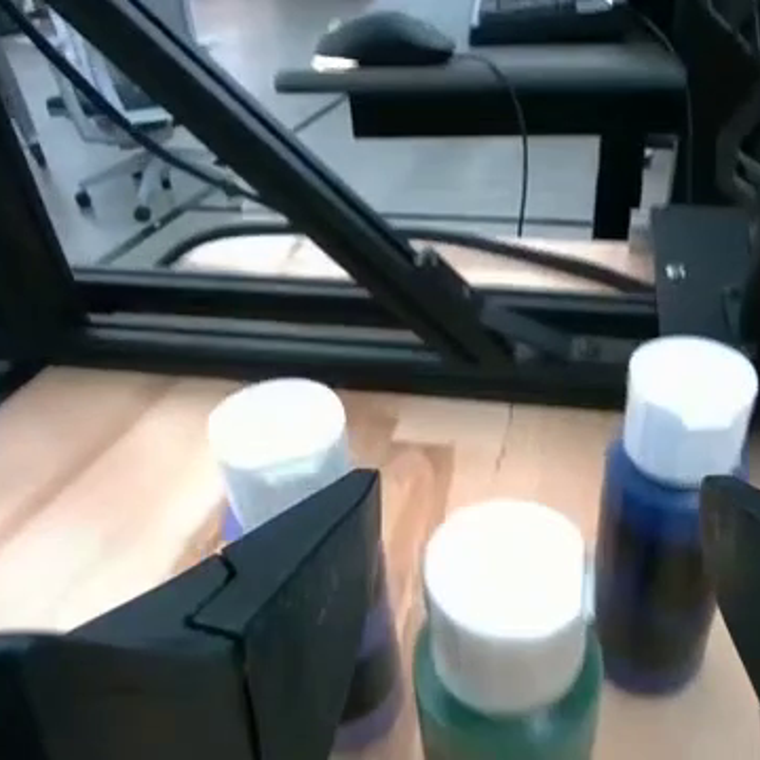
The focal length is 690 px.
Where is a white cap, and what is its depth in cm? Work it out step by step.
Pixel: (505, 556)
Edges: (501, 501), (507, 712)
Span in the image = √((507 − 501)² + (712 − 501)²) = 211 px
Physical span ≈ 3.3 cm
Depth = focal length × physical span / span in the image = 690 × 3.3 / 211 = 10.8 cm
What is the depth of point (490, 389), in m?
0.30
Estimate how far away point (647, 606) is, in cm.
17.1
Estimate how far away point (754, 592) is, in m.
0.09
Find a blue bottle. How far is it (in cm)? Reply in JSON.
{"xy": [678, 446], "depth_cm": 14.5}
